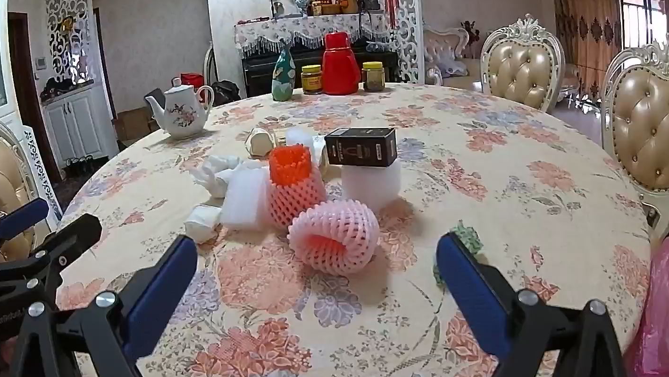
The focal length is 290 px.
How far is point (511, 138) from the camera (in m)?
0.560
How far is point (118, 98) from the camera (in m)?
3.532
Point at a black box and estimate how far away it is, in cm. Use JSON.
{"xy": [347, 146], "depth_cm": 36.3}
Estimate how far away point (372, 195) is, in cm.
36.9
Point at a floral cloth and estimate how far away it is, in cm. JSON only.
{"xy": [274, 357], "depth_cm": 19.2}
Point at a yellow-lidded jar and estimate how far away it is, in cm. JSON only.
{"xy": [311, 74], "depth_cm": 111.7}
